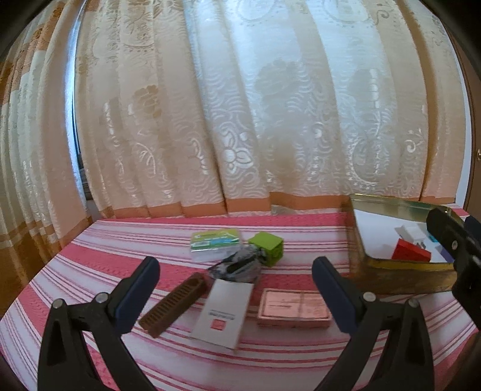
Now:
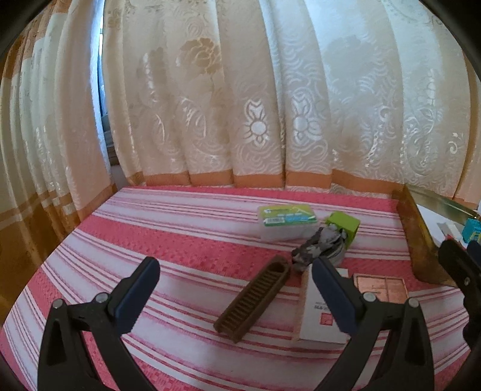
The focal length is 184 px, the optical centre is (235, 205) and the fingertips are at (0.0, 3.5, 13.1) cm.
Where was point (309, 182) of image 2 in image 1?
[248, 207]
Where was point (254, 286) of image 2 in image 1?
[172, 296]
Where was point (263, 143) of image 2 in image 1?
[200, 177]
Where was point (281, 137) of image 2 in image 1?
[216, 169]
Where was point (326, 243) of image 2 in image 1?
[236, 261]
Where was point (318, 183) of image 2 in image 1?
[257, 206]
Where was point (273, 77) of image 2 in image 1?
[203, 115]
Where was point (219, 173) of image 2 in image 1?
[170, 205]
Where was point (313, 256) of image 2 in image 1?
[221, 272]
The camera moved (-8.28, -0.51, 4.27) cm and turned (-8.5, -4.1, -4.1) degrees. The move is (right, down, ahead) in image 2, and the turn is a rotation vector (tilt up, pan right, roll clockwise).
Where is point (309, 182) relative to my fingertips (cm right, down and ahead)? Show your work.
In image 1: (248, 207)
Lens distortion: too large to triangulate
Depth by eye ~ 31.9 cm
Right of the camera ~ 13.8 cm
Down from the camera ~ -4.3 cm
Offset = (right, down, depth) - fingertips = (13.8, -4.3, 31.9) - (0.0, 3.5, 13.1) = (13.8, -7.8, 18.8) cm
Is that point where the fingertips would close? no
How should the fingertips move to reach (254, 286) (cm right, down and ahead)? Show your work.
In image 1: (172, 296)
Lens distortion: too large to triangulate
Depth by eye ~ 16.1 cm
Right of the camera ~ 1.8 cm
Down from the camera ~ 7.6 cm
Offset = (right, down, depth) - fingertips = (1.8, 7.6, 16.1) - (0.0, 3.5, 13.1) = (1.8, 4.1, 3.0) cm
Is that point where the fingertips would close? no
